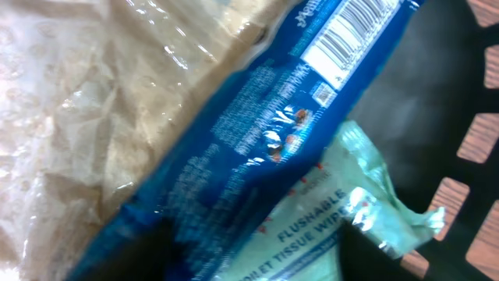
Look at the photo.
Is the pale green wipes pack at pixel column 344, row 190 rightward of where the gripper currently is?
yes

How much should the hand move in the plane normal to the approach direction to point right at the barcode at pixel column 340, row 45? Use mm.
30mm to the right, 64mm up

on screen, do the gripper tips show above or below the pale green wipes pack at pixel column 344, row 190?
below

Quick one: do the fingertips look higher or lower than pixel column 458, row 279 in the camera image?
higher

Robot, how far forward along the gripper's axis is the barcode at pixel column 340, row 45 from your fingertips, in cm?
~1.7cm

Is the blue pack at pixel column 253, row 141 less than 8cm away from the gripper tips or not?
yes

